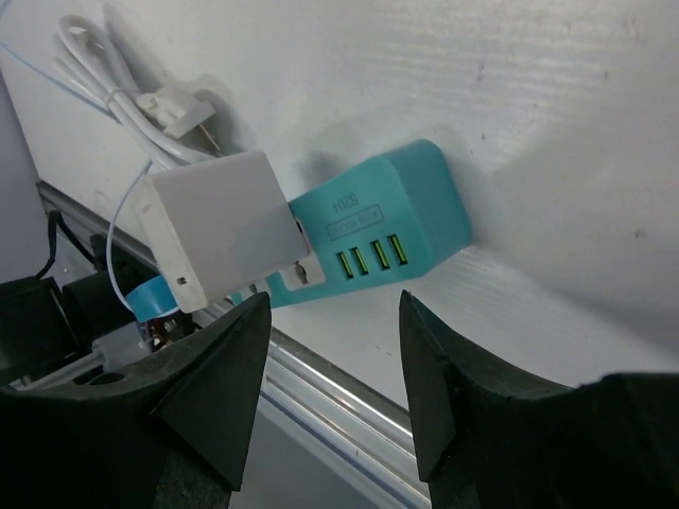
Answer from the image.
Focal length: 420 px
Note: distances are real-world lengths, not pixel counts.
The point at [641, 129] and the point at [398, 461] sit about 22.4 cm from each other.
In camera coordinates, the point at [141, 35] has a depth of 28.2 cm.
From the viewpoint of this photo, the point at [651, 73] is 11.5 cm away.
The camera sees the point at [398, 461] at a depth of 26.0 cm.
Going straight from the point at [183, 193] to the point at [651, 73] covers 15.6 cm.
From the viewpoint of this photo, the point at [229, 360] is 10.0 cm away.
